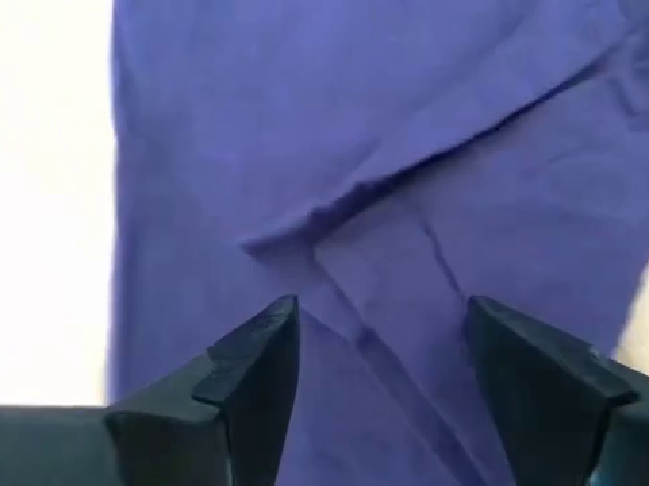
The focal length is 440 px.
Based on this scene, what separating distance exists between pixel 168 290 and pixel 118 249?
0.079ft

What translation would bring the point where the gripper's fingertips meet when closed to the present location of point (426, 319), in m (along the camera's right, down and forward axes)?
(0.014, 0.002, 0.017)

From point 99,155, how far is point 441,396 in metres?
0.14

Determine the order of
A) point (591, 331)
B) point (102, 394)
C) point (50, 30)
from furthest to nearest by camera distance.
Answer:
point (50, 30)
point (102, 394)
point (591, 331)

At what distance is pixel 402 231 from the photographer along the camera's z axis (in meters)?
0.14

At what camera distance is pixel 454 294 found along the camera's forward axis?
127 mm

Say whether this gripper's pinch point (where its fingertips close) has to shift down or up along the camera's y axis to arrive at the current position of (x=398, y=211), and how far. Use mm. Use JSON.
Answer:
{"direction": "up", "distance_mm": 30}

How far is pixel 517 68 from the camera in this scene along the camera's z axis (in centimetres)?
13.4

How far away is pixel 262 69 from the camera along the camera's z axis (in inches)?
6.04

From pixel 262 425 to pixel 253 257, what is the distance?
74 mm

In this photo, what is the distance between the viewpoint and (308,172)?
0.469 ft

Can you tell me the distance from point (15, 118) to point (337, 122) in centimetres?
12.4

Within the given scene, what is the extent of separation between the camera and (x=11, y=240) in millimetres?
158

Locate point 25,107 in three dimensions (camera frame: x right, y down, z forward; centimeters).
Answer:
(-11.3, -5.2, 17.1)

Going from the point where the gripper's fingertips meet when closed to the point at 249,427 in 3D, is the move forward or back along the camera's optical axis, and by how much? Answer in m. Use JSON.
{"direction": "back", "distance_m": 0.042}

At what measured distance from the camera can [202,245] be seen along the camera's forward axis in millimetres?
145

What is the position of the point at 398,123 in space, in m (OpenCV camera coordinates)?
(0.024, -0.038, 0.140)

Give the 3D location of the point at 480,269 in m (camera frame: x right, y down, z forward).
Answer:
(0.046, 0.008, 0.126)

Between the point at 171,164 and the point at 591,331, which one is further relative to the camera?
the point at 171,164

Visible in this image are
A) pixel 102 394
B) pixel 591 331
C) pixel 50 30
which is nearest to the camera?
pixel 591 331

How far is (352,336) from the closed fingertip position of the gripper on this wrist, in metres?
0.02

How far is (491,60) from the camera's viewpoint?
13.7cm

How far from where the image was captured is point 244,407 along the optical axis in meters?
0.06

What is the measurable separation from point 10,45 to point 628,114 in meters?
0.23

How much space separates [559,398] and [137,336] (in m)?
0.12

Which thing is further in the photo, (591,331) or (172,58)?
(172,58)

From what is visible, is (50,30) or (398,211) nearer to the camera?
(398,211)
